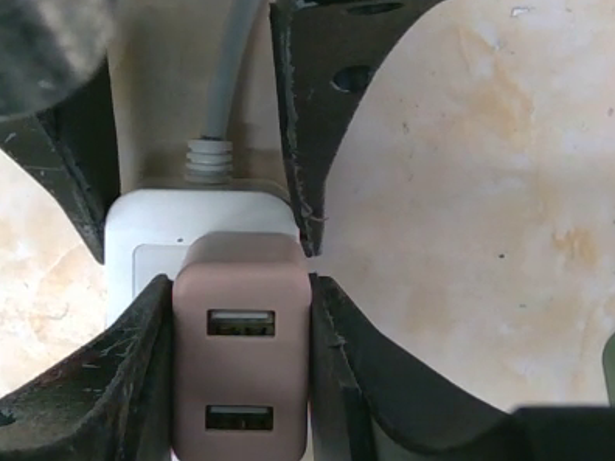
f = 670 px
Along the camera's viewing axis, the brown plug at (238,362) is 4.9 in out.
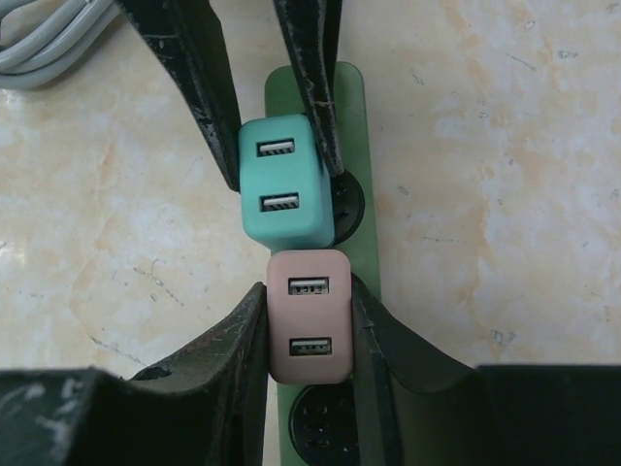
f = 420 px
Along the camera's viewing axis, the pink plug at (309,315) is 4.9 in out.
